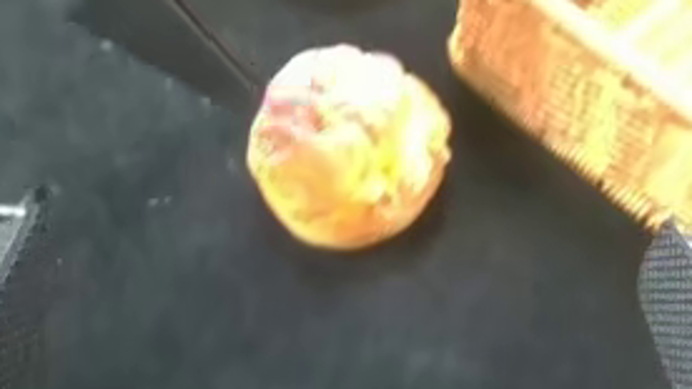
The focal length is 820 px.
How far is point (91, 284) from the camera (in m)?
0.34
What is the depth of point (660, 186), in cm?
30.3
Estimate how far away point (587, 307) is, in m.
0.30
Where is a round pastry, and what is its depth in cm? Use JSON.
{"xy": [349, 146], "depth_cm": 29.9}
